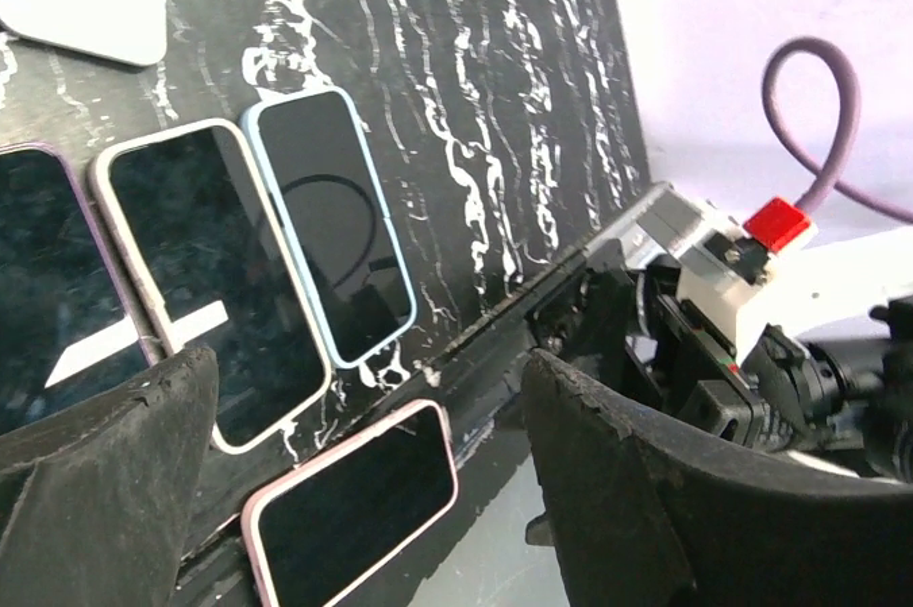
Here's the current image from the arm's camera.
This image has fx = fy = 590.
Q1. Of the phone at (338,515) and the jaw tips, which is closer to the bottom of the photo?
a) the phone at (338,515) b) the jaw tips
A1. a) the phone at (338,515)

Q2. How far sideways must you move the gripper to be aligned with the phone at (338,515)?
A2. 0.7 inches to the left

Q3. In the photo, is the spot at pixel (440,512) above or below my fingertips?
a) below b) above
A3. a) below

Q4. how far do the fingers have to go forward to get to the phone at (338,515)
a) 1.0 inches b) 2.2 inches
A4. a) 1.0 inches

